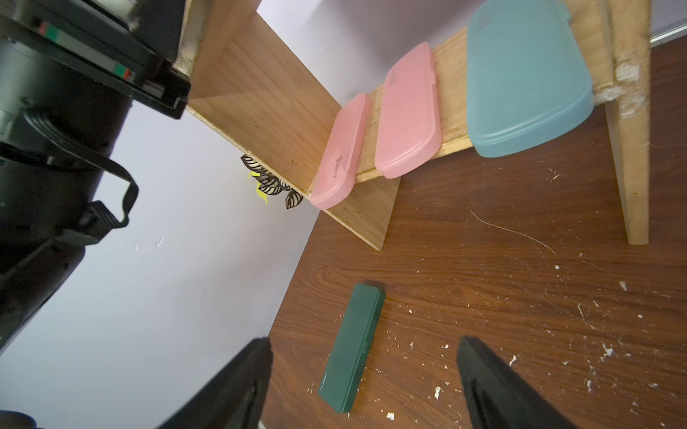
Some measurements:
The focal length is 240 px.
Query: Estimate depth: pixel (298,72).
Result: It's roughly 44.8 centimeters from the lens.
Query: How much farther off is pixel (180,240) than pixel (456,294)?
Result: Looks like 25.4 centimeters.
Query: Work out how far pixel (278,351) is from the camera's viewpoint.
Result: Roughly 62.9 centimeters.
